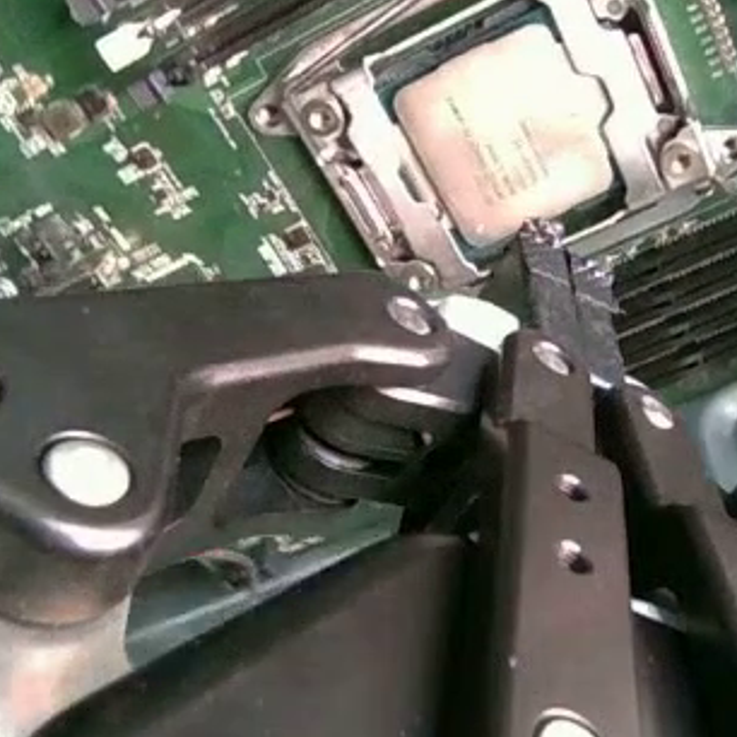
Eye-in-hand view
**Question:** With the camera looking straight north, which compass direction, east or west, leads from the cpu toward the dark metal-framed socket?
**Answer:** west

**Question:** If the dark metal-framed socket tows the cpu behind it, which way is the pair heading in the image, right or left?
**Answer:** left

